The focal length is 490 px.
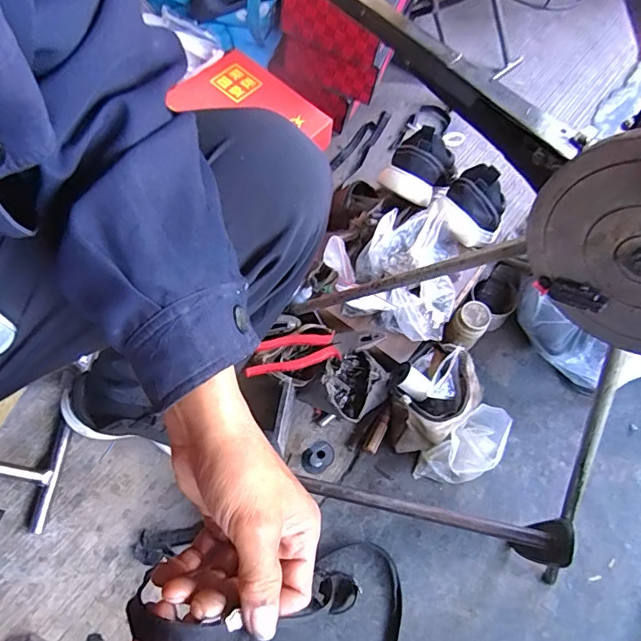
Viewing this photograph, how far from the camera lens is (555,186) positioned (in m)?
0.363

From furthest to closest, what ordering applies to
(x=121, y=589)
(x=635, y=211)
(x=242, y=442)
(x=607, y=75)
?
(x=607, y=75)
(x=121, y=589)
(x=635, y=211)
(x=242, y=442)

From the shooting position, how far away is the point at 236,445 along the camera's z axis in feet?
0.895

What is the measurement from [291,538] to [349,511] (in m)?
0.393

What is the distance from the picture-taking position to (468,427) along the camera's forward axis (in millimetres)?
652

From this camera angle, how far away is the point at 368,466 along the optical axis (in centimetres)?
68.6

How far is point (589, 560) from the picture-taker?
65.3 cm

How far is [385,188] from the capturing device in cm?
74.5

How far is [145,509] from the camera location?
0.625 metres

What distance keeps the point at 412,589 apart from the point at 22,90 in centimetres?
64.8

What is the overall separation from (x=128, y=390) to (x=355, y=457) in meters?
0.327

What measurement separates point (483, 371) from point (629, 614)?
0.365 metres

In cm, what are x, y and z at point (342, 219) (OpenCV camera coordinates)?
(3.3, -15.5, 77.7)

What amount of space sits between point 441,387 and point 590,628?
367 millimetres

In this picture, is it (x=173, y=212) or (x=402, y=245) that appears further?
(x=402, y=245)

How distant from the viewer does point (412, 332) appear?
651 millimetres

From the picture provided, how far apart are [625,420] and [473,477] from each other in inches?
10.47

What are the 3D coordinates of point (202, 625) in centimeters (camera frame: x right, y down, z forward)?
(-6.6, 17.0, 25.9)

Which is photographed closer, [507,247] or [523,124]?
[523,124]

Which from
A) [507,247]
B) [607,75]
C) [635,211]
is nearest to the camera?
[635,211]

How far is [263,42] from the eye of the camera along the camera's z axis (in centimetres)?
80.6

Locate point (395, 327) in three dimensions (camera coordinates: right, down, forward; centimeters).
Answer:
(10.2, 1.2, 68.1)

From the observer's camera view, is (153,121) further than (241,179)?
No
